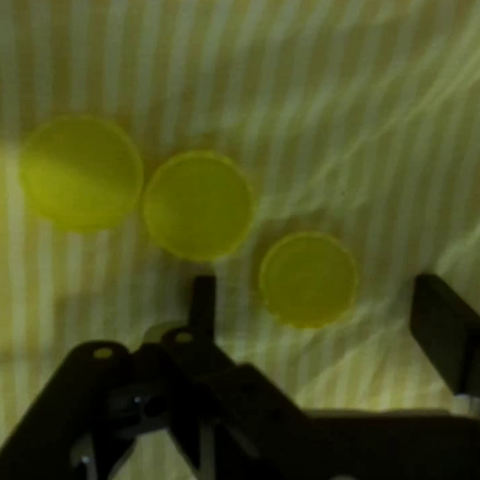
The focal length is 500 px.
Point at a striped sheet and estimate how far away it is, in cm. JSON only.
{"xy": [431, 120], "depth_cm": 14.7}
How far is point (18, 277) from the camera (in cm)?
14.2
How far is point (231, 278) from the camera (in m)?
0.156
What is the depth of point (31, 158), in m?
0.128
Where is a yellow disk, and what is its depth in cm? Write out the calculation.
Location: (82, 170)
Endpoints: (20, 173), (142, 173)
Size in the image = 142 - 20 = 122 px
True size ≈ 3.1 cm
Distance from the camera = focal length × true size / size in the image = 500 × 3.1 / 122 = 12.7 cm
